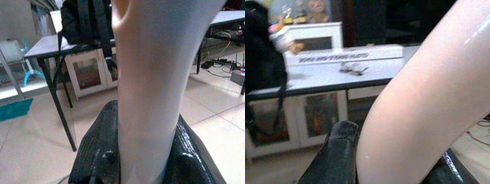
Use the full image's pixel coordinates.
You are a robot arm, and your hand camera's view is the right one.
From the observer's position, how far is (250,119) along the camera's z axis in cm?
66.5

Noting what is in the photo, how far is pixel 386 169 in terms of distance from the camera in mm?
60

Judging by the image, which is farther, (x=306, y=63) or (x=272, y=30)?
(x=306, y=63)

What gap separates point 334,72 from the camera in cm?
91.2

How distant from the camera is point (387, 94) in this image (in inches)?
2.48

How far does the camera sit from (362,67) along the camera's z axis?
0.938m

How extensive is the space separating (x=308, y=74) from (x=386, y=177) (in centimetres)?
87.8

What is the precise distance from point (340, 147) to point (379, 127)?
0.013 m

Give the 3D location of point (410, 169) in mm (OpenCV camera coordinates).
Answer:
(11, 20, 60)

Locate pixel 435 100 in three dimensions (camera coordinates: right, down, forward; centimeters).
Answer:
(1.6, 0.2, 5.6)

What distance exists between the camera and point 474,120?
62 mm

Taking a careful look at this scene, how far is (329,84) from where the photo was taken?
770 millimetres

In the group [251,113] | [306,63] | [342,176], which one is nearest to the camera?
[342,176]

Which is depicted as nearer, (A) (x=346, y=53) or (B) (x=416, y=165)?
(B) (x=416, y=165)

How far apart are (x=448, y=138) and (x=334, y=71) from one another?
2.876 feet

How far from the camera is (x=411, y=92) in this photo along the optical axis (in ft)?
0.189
